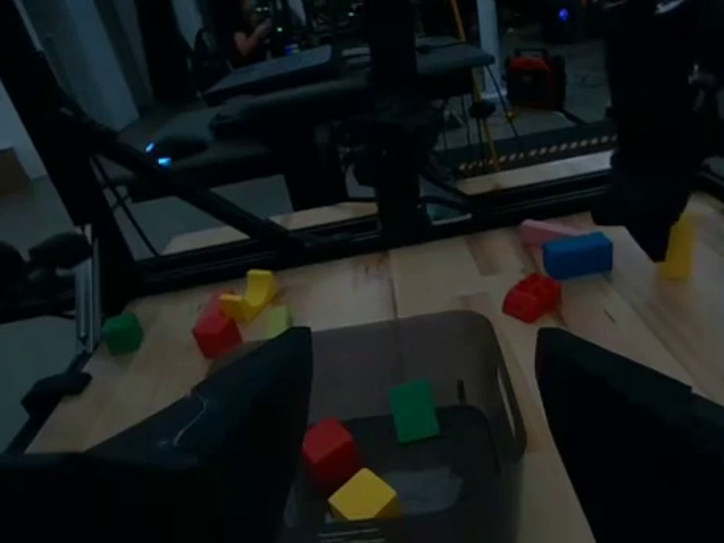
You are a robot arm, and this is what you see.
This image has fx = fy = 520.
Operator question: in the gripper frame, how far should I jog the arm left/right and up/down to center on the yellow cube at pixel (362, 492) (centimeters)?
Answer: 2.0 left; 17.4 down
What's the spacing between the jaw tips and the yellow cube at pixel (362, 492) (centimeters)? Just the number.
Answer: 22.0
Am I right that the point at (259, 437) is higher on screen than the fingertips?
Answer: no
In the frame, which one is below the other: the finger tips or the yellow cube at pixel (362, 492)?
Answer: the yellow cube at pixel (362, 492)
